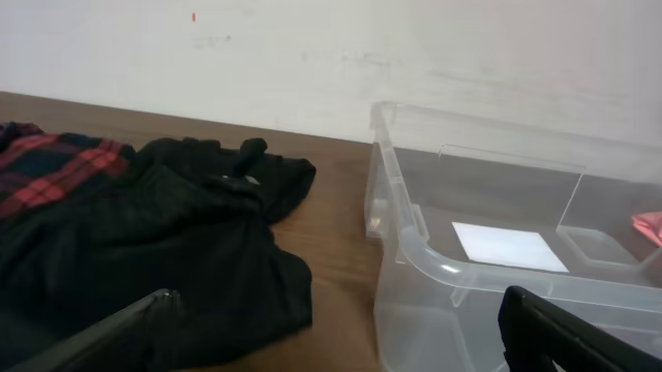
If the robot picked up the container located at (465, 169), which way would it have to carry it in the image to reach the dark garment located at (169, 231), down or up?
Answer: down
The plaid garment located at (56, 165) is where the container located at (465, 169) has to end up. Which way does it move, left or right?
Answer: left
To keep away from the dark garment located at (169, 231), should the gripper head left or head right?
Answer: right
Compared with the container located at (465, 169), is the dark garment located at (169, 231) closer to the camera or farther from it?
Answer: closer
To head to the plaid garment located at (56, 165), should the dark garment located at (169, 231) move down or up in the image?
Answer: up
